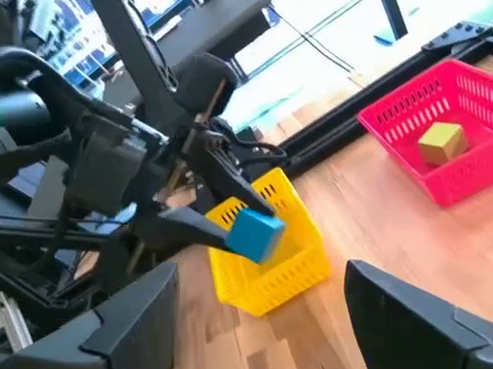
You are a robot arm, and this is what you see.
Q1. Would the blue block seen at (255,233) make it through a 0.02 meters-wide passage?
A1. no

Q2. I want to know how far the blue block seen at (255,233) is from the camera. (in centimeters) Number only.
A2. 26.9

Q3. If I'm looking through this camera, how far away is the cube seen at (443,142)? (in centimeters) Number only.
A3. 36.8

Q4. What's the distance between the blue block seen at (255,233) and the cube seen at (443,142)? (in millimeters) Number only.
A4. 229

